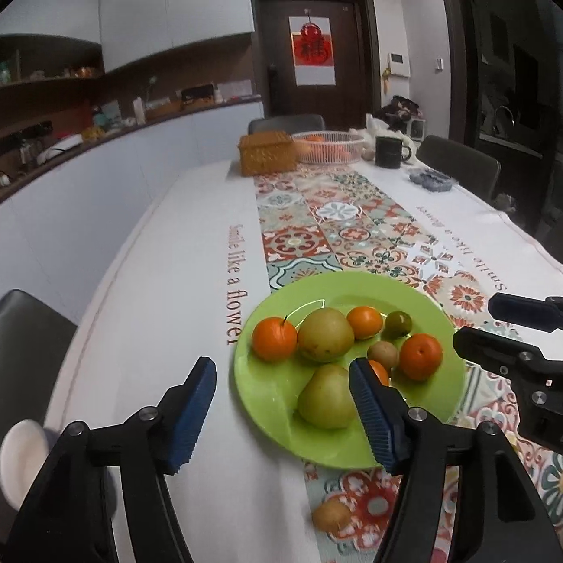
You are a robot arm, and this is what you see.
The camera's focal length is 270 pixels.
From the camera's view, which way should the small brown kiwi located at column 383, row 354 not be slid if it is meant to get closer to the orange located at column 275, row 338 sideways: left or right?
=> right
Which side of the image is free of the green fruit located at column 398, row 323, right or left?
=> left
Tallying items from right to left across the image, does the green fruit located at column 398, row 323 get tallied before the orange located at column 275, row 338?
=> yes
